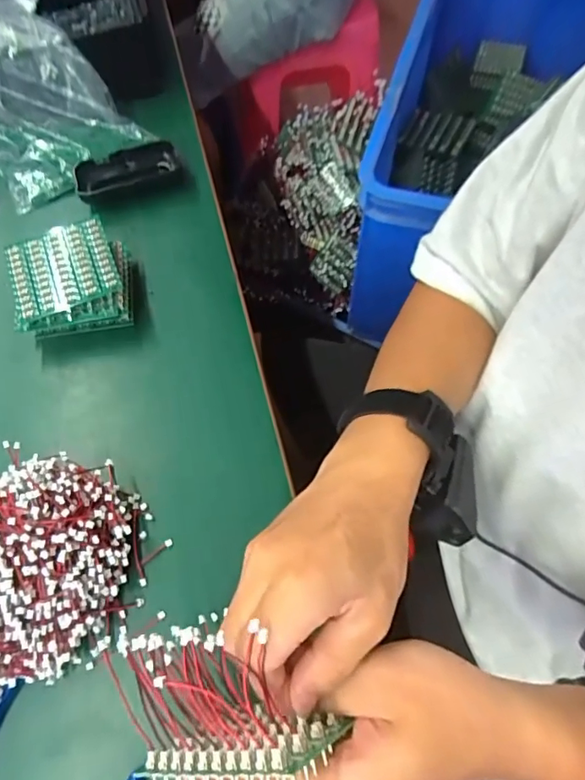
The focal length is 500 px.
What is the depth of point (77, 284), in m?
0.414
